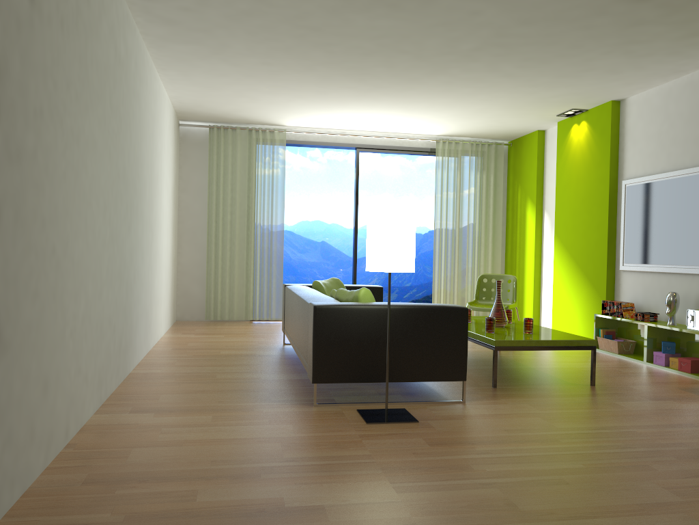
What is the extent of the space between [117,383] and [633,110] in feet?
18.1

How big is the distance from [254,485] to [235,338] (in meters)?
4.24

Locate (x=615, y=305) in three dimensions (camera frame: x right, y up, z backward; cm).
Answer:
(266, -43, -606)

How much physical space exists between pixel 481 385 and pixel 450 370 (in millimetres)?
689

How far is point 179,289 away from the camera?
8.06 m

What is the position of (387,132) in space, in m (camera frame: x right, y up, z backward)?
(0.52, 1.80, -8.37)

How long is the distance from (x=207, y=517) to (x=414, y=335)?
6.42ft

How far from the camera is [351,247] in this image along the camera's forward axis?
1475cm

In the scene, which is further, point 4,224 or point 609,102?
point 609,102

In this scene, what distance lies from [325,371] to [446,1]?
255 centimetres

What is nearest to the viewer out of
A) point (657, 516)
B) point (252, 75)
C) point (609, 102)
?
point (657, 516)

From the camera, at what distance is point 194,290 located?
8.09m

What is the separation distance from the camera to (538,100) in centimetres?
651

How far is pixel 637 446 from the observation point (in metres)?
3.09

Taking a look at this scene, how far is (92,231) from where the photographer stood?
3.33 meters

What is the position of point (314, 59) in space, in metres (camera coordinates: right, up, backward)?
(-0.31, 1.77, -5.30)

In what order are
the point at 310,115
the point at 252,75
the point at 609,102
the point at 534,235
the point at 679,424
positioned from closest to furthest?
the point at 679,424
the point at 252,75
the point at 609,102
the point at 310,115
the point at 534,235

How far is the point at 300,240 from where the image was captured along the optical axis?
14.5 m

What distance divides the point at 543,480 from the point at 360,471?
78 cm

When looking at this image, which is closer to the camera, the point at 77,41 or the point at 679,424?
the point at 77,41

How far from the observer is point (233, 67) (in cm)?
557

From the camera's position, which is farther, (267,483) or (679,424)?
(679,424)

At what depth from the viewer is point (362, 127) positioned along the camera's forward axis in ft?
26.5
